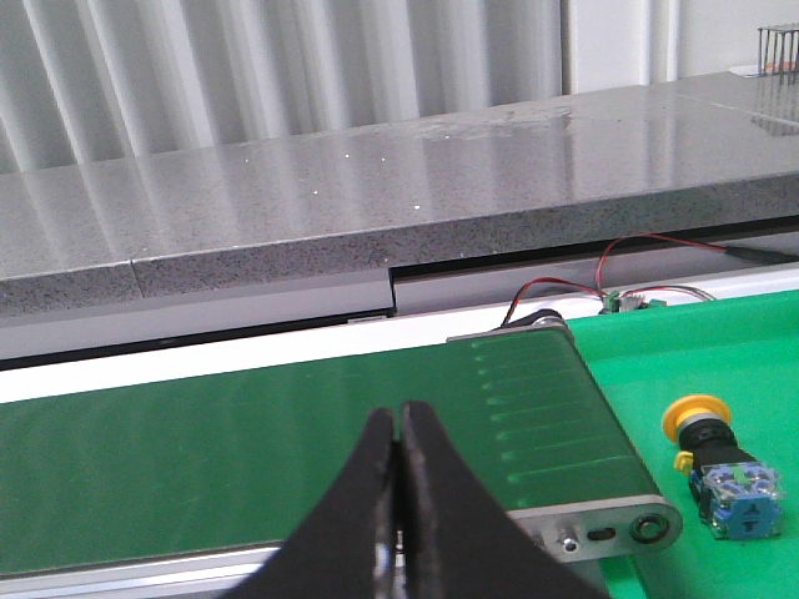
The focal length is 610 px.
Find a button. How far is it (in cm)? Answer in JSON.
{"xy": [723, 459], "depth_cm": 32.6}
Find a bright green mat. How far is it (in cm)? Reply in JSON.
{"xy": [699, 351], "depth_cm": 46.6}
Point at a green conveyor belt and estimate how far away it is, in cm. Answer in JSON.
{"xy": [250, 449], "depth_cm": 32.5}
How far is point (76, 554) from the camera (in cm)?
27.4
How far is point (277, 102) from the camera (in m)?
1.061
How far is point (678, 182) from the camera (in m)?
0.549
